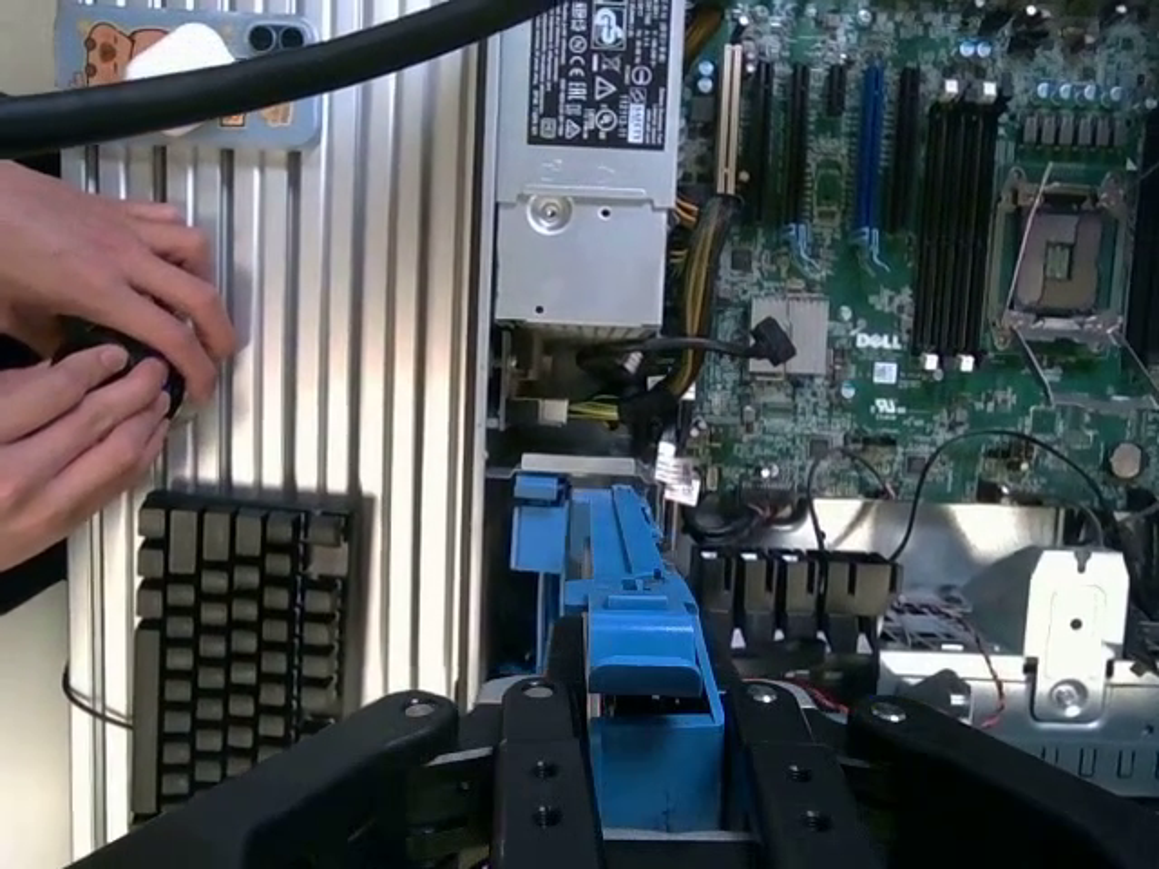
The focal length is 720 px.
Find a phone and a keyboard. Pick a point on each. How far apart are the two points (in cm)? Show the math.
Phone: pixel (104, 51), depth ≈ 40.8 cm
Keyboard: pixel (236, 632), depth ≈ 41.0 cm
Gap across the image ≈ 34.6 cm
Depth gap = 41.0 - 40.8 = 0.2 cm
Distance = √(gap across the image² + depth gap²) = √(34.6² + 0.2²) = 34.6 cm
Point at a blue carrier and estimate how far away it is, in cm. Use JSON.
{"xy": [645, 681], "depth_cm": 11.0}
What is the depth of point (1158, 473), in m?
0.421
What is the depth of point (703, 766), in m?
0.107
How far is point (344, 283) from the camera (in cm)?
42.9
